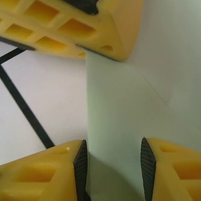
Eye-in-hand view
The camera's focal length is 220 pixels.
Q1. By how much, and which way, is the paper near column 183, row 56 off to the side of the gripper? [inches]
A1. 1.6 in to the right

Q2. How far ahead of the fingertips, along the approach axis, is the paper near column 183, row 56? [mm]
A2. 50 mm

